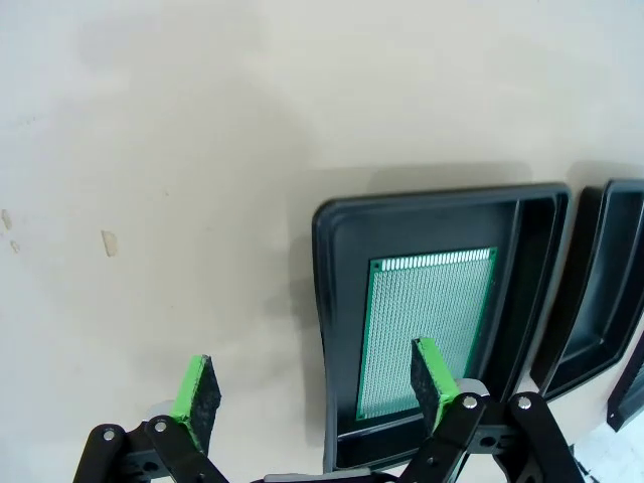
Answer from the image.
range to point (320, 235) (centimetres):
12.9
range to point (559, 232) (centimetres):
16.3
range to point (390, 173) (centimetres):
16.1
